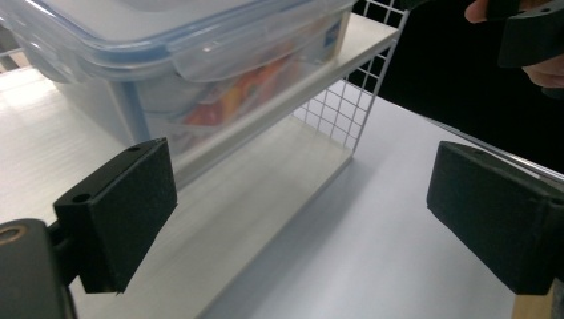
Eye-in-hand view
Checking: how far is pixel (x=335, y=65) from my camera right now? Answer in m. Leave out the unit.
0.237
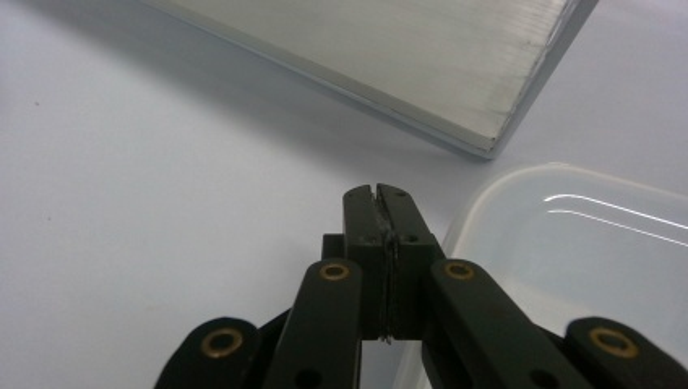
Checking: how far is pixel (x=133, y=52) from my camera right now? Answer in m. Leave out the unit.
0.219
